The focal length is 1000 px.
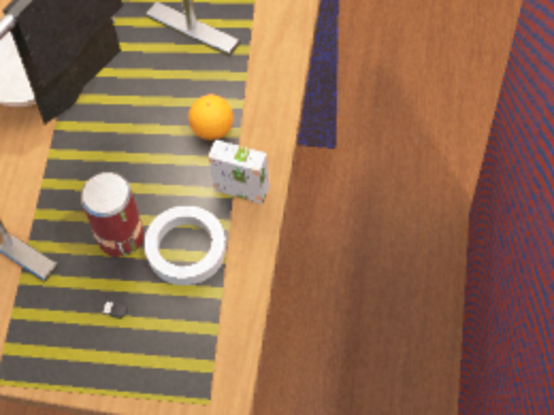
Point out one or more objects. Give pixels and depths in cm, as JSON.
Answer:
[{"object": "can", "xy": [113, 213], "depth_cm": 124.4}, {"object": "box", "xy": [239, 171], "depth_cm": 132.0}]

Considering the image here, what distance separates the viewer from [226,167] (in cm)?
132.2

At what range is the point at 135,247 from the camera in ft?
4.396

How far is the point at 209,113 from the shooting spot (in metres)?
1.387

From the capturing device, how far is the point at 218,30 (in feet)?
4.980

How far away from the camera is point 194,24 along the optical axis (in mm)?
1513

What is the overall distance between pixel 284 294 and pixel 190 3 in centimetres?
84.1

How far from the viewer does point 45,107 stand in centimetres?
130.7

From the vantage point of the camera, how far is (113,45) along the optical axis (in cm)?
137.0

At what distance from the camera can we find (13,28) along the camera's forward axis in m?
1.150

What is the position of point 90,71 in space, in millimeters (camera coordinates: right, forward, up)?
(-257, 1356, 189)

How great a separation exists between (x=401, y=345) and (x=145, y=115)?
0.862 meters

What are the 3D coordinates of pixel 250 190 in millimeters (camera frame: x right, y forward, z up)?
(-36, 1356, 23)

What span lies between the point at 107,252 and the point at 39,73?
0.892 ft
